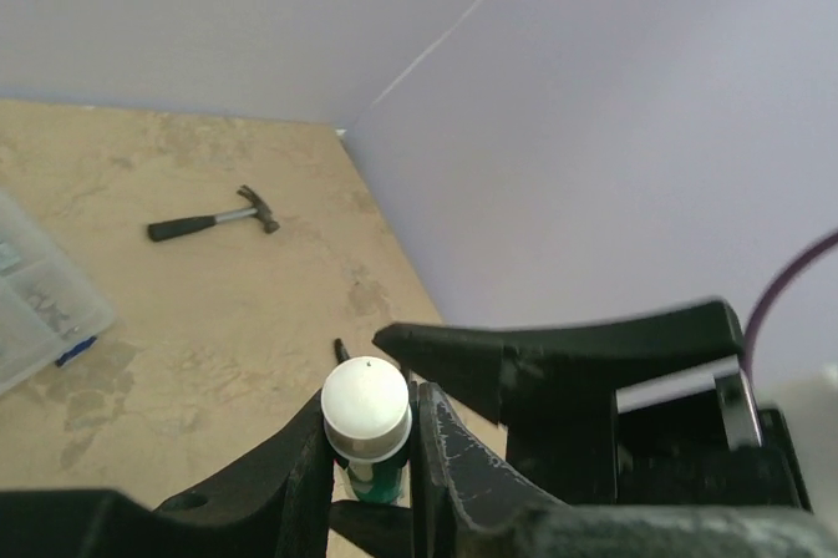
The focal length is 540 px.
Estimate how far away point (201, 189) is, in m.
0.618
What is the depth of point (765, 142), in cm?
63.2
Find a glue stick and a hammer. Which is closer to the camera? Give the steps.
Glue stick: pixel (367, 414), depth ~ 10.7 cm
Hammer: pixel (162, 231), depth ~ 54.3 cm
Compare the depths: 10.7 < 54.3
Closer to the camera: glue stick
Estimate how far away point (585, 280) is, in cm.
77.6
